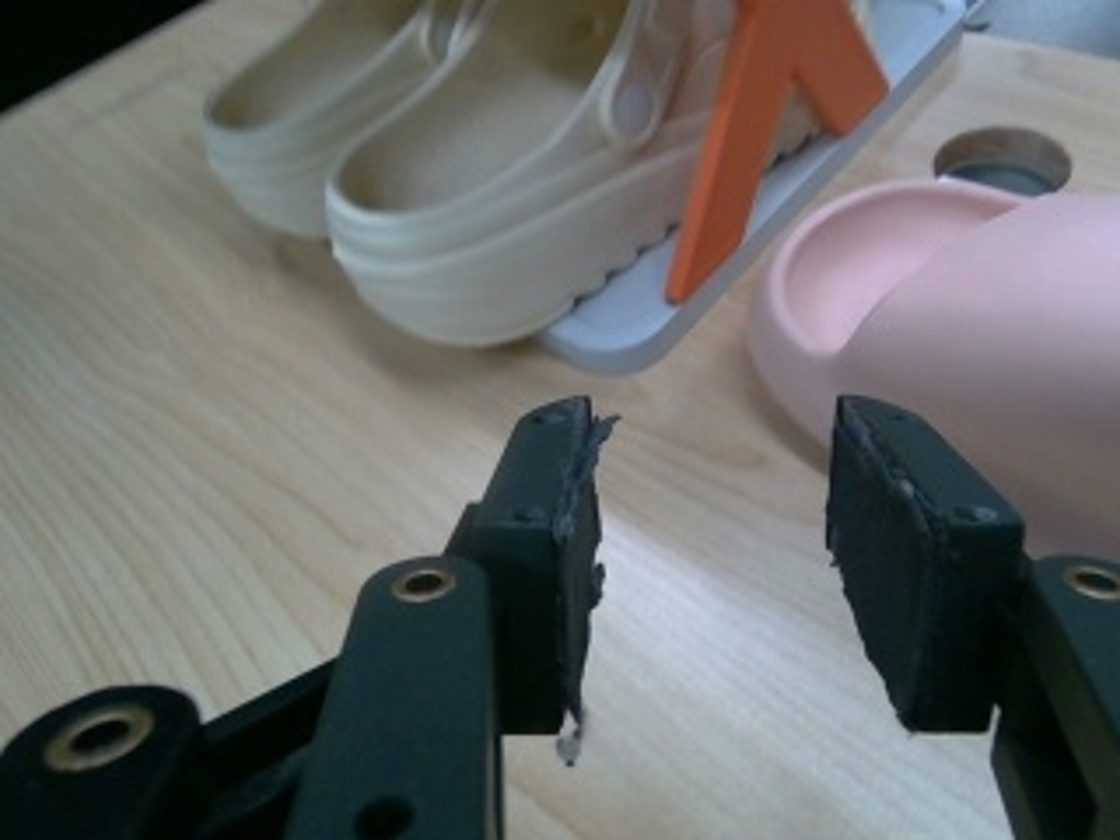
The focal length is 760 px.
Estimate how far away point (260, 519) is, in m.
0.253
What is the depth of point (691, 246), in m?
0.249
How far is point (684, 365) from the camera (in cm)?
26.0
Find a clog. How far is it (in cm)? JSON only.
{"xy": [509, 190], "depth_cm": 23.0}
